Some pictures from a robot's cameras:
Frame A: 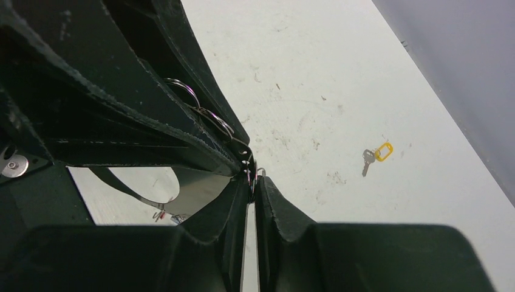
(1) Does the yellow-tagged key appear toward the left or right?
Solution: Right
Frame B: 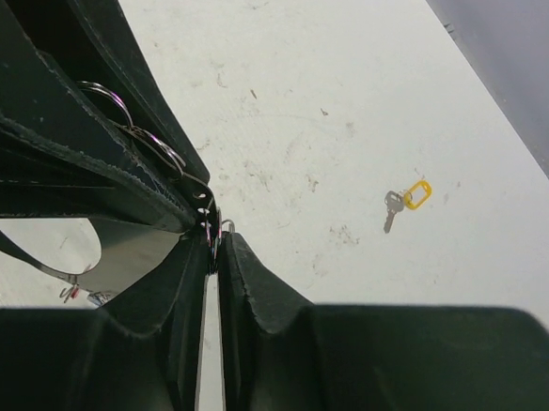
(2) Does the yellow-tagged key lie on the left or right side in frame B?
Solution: Right
